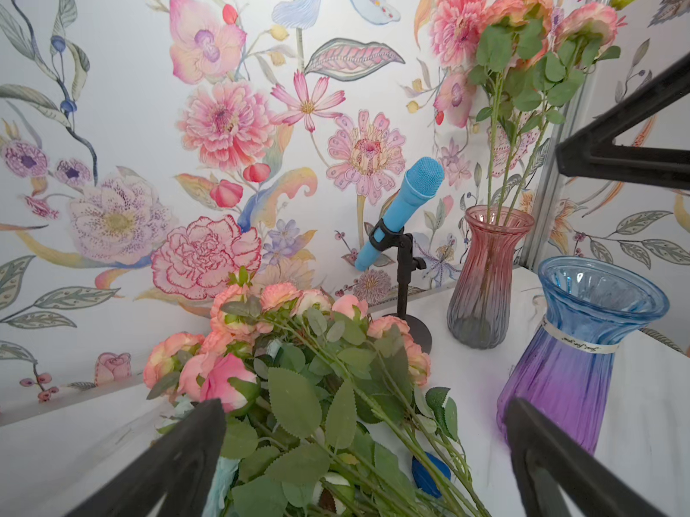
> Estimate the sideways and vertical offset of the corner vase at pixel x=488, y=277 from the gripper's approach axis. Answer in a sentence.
The in-plane displacement from the gripper axis to the corner vase at pixel x=488, y=277 amounts to 19.3 centimetres to the right and 15.1 centimetres down.
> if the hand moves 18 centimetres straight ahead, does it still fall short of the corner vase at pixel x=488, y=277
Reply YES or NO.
YES
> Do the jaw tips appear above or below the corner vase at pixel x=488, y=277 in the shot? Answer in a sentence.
The jaw tips appear below the corner vase at pixel x=488, y=277 in the shot.
